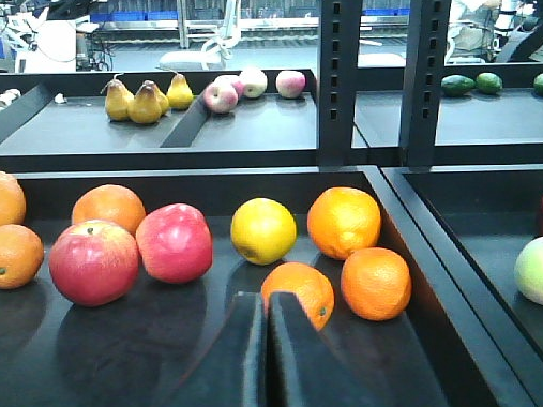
i need the depth for the spot at [531, 159]
about 0.895m
What is the distance between the camera and the spot at [137, 141]?
about 1.150m
Less than 2.9m between the lens and the spot at [77, 101]?
yes
More than 1m between the camera and the spot at [397, 167]?
no
Tell me: the spot at [539, 213] or the spot at [276, 250], which is nearer the camera?
the spot at [276, 250]
The spot at [306, 114] is how far from the camera?
about 1.332m
